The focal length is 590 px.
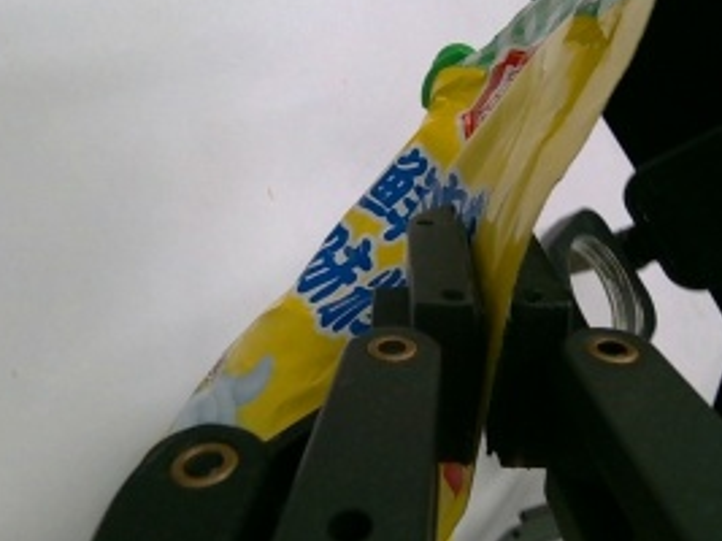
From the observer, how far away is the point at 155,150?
0.250 meters

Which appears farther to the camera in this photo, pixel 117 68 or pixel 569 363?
pixel 117 68

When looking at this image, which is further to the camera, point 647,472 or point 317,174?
point 317,174

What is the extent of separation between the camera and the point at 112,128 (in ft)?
0.794

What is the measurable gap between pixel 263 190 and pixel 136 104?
6.4cm

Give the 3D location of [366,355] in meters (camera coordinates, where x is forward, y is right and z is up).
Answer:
(0.074, 0.001, -0.011)

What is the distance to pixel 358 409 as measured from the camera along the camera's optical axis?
65 millimetres

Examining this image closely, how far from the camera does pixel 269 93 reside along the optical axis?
11.66 inches

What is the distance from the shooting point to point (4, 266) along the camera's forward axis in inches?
8.02

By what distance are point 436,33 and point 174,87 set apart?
212mm

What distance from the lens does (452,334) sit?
0.270 feet

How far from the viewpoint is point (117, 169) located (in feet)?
0.780

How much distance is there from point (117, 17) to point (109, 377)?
15.7cm

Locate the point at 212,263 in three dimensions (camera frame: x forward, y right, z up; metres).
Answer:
(0.248, -0.061, 0.003)

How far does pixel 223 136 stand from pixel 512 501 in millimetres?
233

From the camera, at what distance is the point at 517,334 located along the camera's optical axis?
0.081m

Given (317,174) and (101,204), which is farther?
(317,174)
